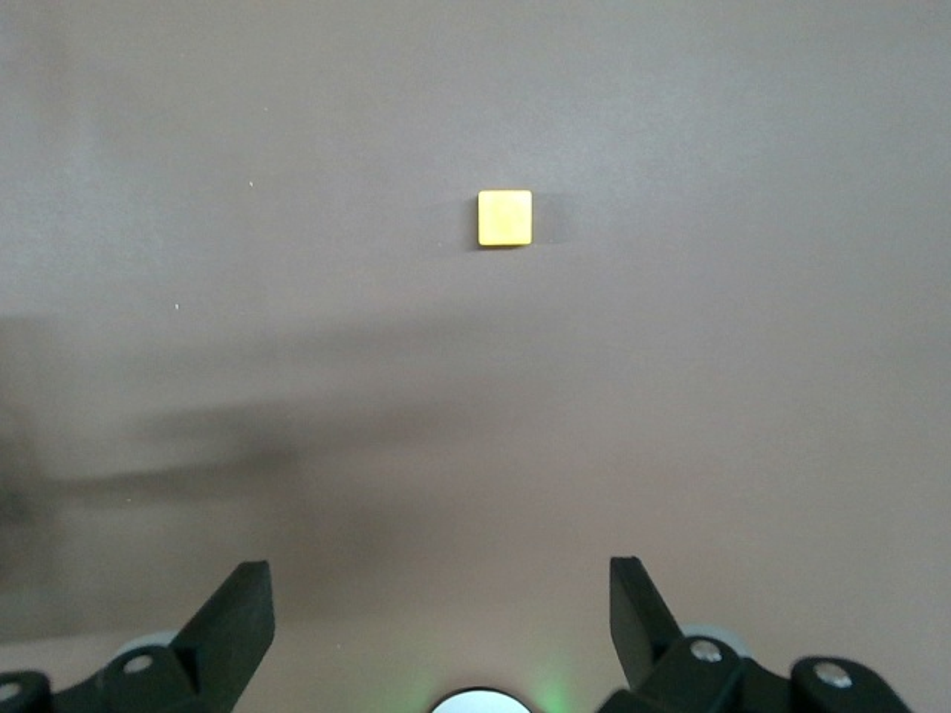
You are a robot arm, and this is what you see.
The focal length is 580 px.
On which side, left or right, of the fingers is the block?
right
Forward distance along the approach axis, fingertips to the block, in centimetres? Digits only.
39.7
